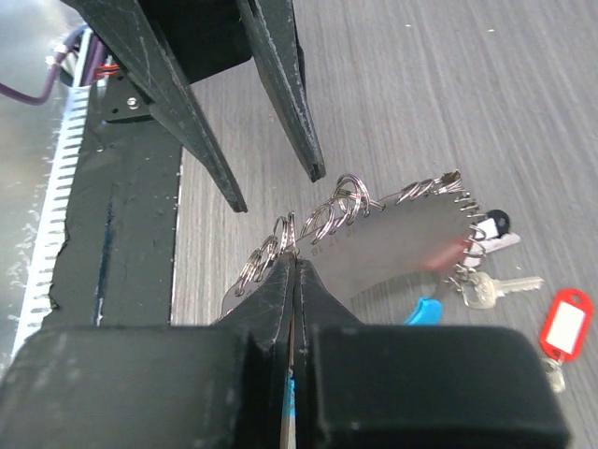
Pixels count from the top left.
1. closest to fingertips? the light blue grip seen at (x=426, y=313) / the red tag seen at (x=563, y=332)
The light blue grip.
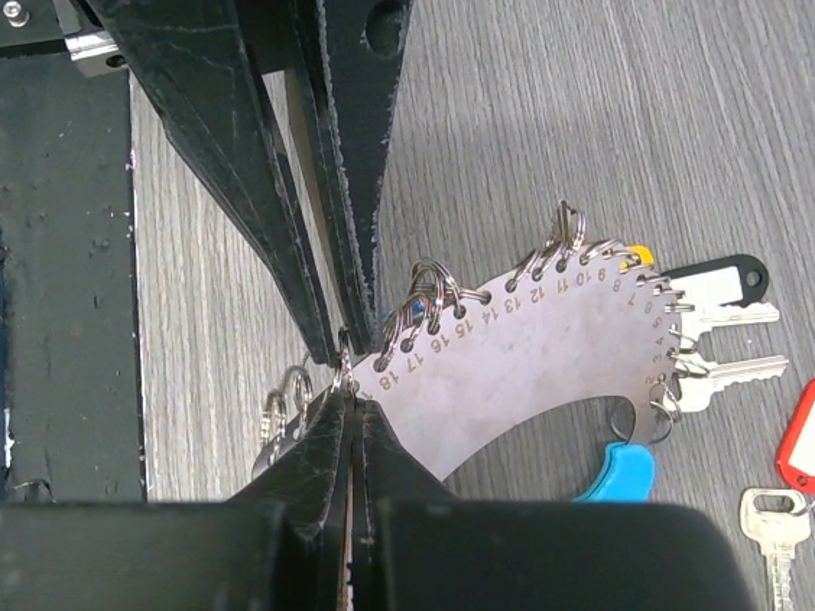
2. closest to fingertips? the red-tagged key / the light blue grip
The light blue grip.
